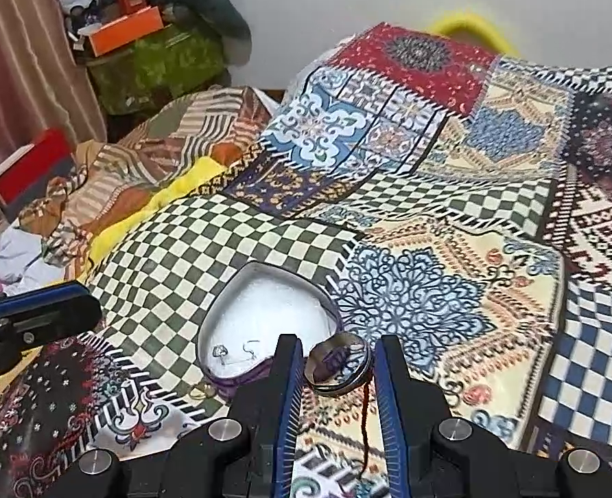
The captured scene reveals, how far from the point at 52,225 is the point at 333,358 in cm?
79.7

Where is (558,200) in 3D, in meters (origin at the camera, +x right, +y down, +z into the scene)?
(0.247, -0.048, 0.363)

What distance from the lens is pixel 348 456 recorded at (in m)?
0.21

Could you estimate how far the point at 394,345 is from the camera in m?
0.11

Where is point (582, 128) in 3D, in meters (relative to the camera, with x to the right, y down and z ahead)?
(0.409, -0.180, 0.516)

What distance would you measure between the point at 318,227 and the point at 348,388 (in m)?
0.16

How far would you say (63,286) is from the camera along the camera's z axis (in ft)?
0.61

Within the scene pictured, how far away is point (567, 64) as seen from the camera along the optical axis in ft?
3.52

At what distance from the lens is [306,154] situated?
0.53 metres

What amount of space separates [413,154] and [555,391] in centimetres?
37.4

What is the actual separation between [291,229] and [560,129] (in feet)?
1.47

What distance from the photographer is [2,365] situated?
12.9cm

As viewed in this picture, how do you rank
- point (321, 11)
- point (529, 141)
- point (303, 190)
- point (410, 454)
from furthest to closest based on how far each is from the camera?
point (321, 11), point (529, 141), point (303, 190), point (410, 454)

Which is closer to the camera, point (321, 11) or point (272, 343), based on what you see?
point (272, 343)

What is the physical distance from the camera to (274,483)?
0.227 ft

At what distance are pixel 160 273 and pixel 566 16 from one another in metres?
1.31

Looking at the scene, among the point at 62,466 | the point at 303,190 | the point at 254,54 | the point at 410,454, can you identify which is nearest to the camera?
the point at 410,454

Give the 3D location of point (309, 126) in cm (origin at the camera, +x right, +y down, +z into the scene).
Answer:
(0.4, -16.4, 55.2)

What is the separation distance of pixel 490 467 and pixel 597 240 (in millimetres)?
364

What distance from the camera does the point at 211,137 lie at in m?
1.04

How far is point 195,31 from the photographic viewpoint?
152.5cm

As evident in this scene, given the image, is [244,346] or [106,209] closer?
[244,346]

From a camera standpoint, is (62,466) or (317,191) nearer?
(62,466)
